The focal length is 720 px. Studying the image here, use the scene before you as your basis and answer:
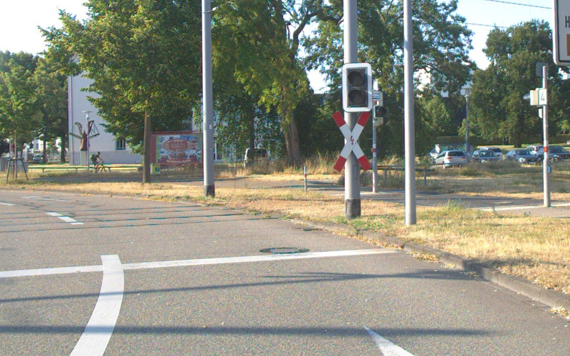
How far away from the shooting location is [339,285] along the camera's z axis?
819 centimetres

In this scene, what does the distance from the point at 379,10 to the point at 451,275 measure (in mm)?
33747

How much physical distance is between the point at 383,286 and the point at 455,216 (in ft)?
27.3

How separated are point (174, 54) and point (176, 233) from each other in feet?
47.1

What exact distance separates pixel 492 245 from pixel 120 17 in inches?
831

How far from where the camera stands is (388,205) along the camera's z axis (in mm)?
20097

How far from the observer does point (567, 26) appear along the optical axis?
26.0 feet

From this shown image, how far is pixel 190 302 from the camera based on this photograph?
24.6 feet

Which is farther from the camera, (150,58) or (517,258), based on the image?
(150,58)

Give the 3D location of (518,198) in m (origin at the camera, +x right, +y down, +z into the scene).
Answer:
(7.27, 0.62, 22.01)

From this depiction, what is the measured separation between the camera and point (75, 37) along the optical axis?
26.7m

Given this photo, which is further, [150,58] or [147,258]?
[150,58]

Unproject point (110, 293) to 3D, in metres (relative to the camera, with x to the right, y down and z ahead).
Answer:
(-1.92, 1.20, 8.07)

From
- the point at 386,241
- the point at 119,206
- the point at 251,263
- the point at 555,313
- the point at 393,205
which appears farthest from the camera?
the point at 119,206

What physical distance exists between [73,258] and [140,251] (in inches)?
40.7

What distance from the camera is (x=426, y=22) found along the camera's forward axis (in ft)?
139

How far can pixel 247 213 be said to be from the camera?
1821 cm

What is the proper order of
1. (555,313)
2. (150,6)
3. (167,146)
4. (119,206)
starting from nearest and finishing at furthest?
(555,313) < (119,206) < (150,6) < (167,146)

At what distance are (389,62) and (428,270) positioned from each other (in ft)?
107

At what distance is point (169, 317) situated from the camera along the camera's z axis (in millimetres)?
6874

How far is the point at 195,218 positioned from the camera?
16887mm

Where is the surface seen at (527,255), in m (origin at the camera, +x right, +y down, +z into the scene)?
(3.17, 0.97, 9.27)
